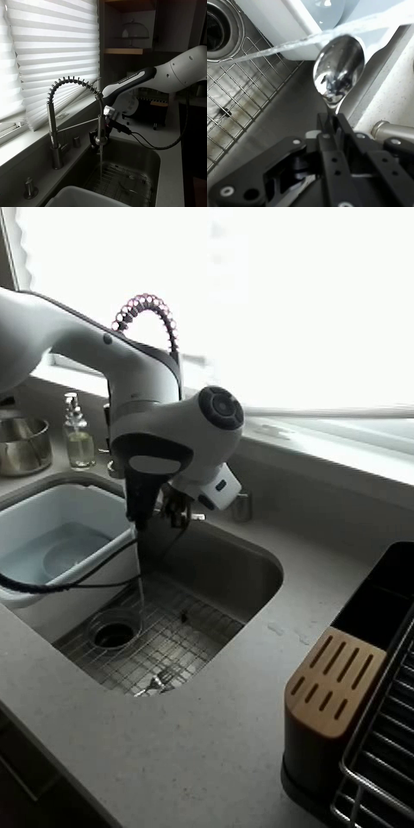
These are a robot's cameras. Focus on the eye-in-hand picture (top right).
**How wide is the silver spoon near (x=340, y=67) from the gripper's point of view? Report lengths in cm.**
4.8

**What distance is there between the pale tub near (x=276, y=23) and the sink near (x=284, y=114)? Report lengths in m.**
0.171

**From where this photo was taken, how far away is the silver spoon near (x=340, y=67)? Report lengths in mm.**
163

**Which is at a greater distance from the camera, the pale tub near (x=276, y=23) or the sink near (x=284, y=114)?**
sink

